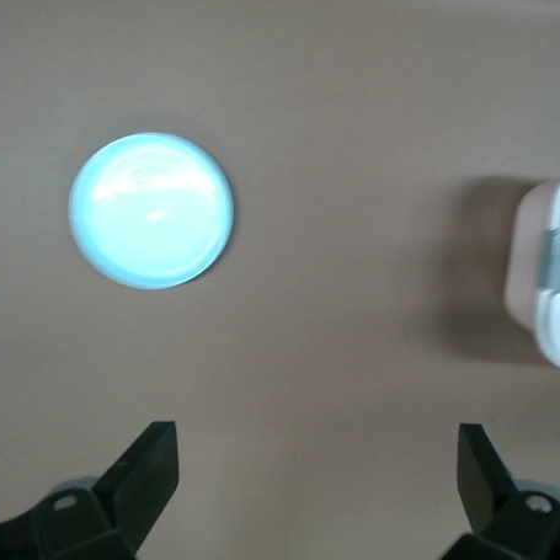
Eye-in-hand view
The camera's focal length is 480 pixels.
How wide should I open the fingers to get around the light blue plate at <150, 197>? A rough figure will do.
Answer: To fit around the light blue plate at <150, 197>, the fingers should spread 0.19 meters.
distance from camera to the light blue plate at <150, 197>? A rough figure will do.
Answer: In camera coordinates, the light blue plate at <150, 197> has a depth of 0.58 meters.
